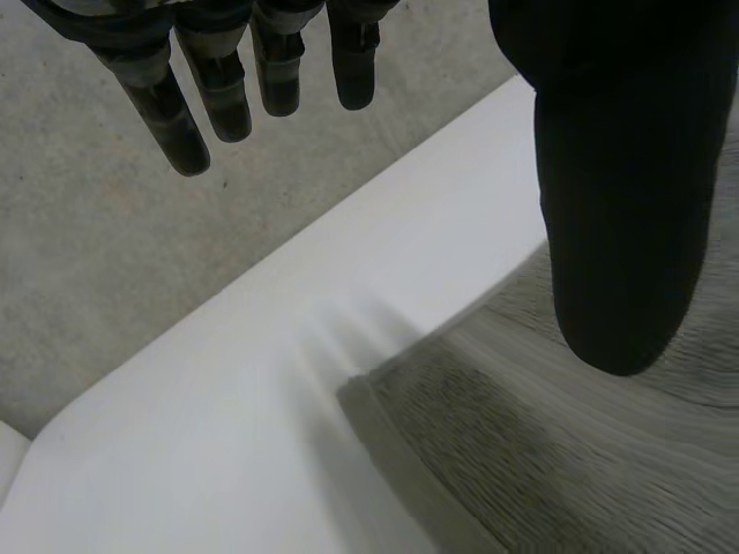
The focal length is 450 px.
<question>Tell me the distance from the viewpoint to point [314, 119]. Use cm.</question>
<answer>55.0 centimeters.</answer>
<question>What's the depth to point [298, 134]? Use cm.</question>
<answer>54.8 centimeters.</answer>
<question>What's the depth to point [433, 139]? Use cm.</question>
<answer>60.3 centimeters.</answer>
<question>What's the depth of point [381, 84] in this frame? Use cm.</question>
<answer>57.0 centimeters.</answer>
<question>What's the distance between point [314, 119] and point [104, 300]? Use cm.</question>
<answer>32.6 centimeters.</answer>
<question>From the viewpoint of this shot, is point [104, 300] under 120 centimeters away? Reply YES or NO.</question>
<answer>YES.</answer>
